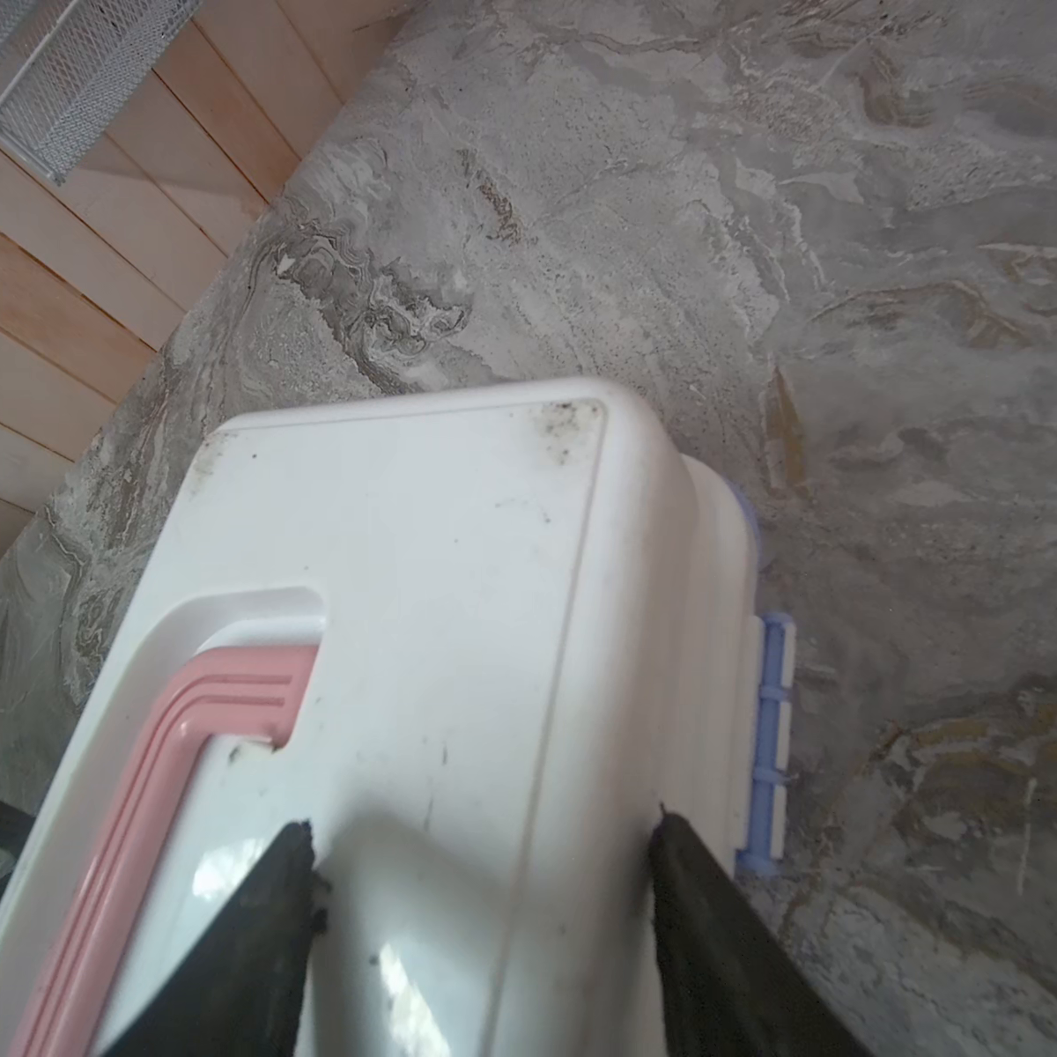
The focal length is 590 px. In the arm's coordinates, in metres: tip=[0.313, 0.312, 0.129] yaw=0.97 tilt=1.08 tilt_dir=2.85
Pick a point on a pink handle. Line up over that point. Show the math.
Pink handle: at (237, 691)
Spot straight below the gripper: (462, 855)
Offset right in the picture: about -0.052 m
Offset up in the picture: about 0.031 m
Picture right, in the arm's axes = (cos(yaw), sin(yaw)) = (cos(0.97), sin(0.97)) = (0.565, 0.825)
Picture up, in the arm's axes = (-sin(yaw), cos(yaw)) = (-0.825, 0.565)
Move = offset right * picture right + offset up * picture up = -0.052 * (0.565, 0.825) + 0.031 * (-0.825, 0.565) = (-0.055, -0.025) m
New position = tip + move = (0.313, 0.312) + (-0.055, -0.025) = (0.258, 0.287) m
Distance to move = sqrt((-0.055)^2 + (-0.025)^2) = 0.060 m
Lined up already (within 0.02 m)? 0.060 >= 0.02, so no
